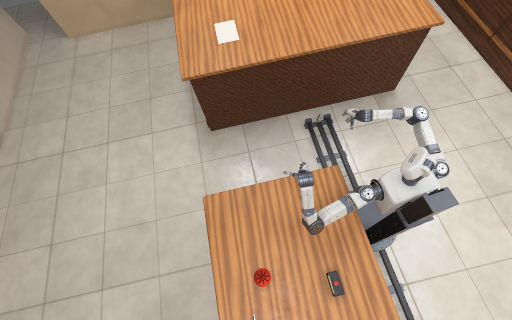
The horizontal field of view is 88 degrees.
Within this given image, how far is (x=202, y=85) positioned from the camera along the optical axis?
2.269m

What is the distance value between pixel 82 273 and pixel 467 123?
398.2cm

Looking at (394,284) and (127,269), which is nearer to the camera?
(394,284)

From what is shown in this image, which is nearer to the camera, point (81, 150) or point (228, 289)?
point (228, 289)

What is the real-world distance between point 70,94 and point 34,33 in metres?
1.506

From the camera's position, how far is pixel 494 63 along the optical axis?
2.952 metres

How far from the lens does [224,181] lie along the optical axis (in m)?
2.630

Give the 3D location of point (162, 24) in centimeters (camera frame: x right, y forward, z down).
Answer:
(-132.6, 374.4, -192.1)

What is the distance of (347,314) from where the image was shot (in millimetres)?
1369

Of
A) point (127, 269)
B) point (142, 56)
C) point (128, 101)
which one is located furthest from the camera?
point (142, 56)

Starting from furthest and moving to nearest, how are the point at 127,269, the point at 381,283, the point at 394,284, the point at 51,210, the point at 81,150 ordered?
the point at 81,150 > the point at 51,210 > the point at 127,269 > the point at 394,284 > the point at 381,283

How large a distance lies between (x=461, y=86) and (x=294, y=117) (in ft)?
6.175

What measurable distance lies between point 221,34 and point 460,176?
254.5 centimetres

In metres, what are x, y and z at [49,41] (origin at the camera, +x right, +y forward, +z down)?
(-2.940, 3.759, -1.687)

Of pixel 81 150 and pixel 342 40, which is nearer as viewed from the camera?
pixel 342 40

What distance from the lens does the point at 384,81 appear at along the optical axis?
278.2 centimetres

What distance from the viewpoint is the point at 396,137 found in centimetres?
270.5

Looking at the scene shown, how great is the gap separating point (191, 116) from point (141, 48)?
140.5 cm

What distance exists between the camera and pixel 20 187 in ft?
9.074

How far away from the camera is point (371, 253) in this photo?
4.882 feet

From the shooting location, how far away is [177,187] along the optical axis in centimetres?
263.8

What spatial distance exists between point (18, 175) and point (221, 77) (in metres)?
2.487

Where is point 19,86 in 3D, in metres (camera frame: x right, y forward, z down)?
(-3.056, 3.412, -0.950)
